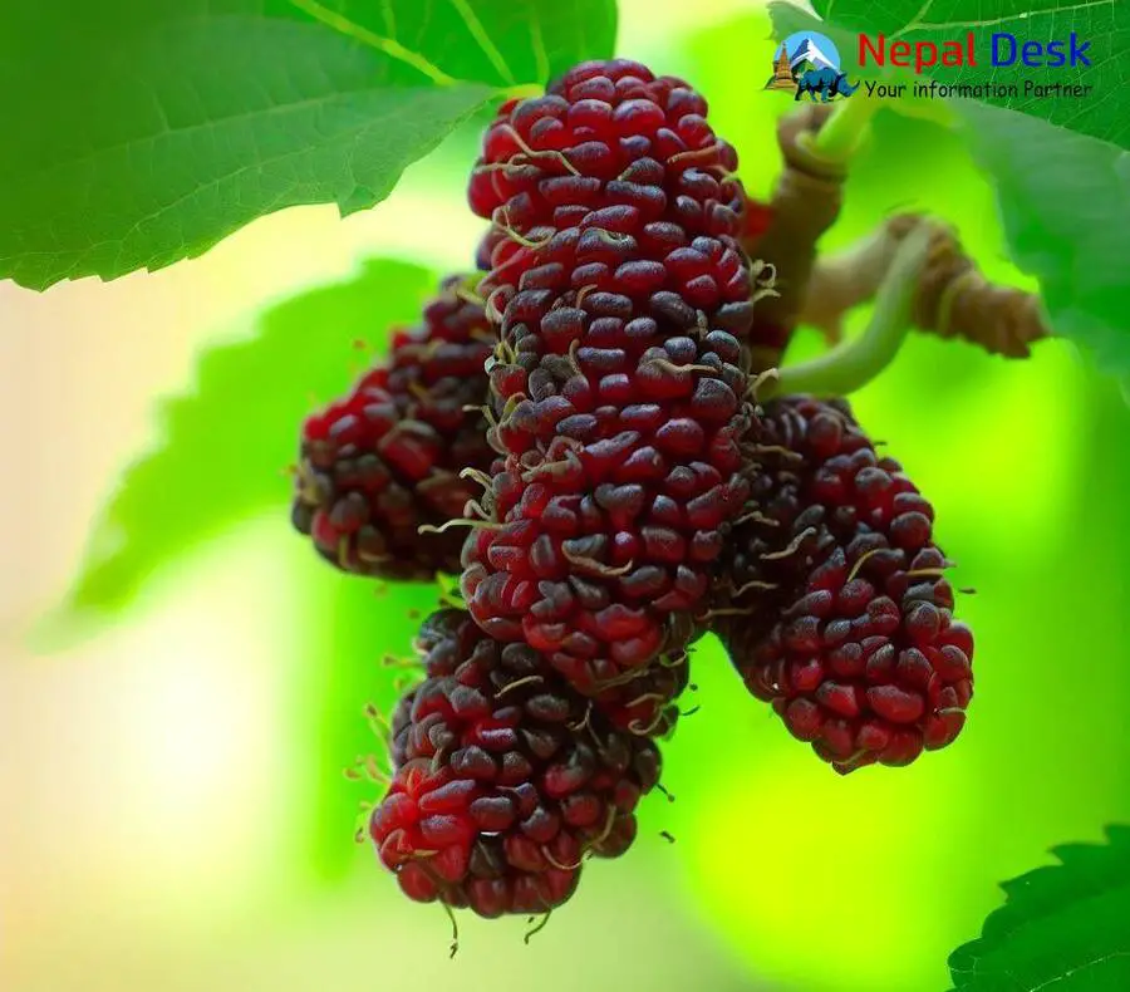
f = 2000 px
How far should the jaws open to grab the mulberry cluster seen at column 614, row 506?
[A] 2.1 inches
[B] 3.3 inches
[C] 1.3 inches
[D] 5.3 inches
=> C
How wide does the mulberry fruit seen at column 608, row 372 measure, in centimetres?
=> 1.3 centimetres
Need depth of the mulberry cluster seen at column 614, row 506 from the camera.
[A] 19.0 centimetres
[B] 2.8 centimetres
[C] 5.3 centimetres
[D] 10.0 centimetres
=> D
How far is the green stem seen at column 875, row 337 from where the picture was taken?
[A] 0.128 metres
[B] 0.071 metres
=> A
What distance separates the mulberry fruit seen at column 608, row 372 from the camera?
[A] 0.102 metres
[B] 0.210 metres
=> A
